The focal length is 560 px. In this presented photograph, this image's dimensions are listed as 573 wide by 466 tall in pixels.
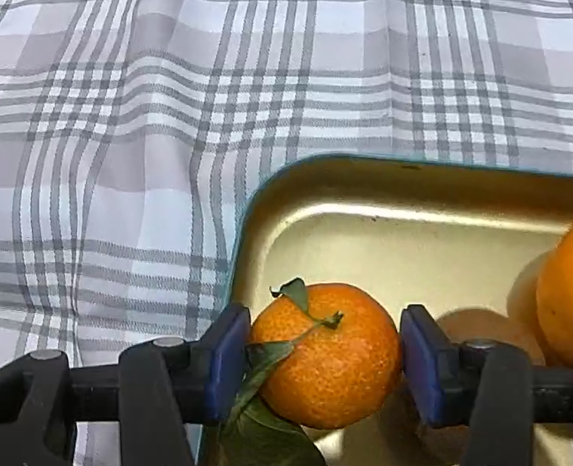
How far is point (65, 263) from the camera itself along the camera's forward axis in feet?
0.81

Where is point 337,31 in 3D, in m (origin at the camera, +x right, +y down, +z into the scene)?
(0.025, -0.104, 0.278)

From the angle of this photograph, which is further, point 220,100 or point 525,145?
point 220,100

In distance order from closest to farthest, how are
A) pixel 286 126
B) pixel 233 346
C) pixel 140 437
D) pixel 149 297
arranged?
pixel 140 437 < pixel 233 346 < pixel 149 297 < pixel 286 126

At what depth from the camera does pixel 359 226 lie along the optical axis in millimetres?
245

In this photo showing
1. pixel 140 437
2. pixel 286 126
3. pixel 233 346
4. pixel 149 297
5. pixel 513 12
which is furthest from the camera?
pixel 513 12

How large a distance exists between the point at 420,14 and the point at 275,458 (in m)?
0.24

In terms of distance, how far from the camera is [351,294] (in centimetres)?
15.1

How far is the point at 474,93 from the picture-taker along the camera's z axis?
0.26 meters

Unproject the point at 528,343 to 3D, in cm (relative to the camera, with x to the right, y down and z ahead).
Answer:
(8.3, 4.0, 18.1)

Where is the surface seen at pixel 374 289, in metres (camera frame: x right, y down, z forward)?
(0.036, 0.024, 0.233)

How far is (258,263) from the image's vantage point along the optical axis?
9.31 inches

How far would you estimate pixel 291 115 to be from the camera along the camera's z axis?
25.4 centimetres

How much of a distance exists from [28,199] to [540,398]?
23.6 cm

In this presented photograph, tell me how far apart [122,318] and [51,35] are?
0.17 m

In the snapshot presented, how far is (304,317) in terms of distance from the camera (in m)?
0.14

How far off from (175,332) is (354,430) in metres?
0.08

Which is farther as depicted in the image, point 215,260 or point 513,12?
point 513,12

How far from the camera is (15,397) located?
0.09 metres

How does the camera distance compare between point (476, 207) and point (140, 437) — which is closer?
point (140, 437)

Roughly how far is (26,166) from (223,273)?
0.379 ft

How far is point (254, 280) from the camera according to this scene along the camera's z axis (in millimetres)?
233

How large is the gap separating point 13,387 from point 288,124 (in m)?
0.19
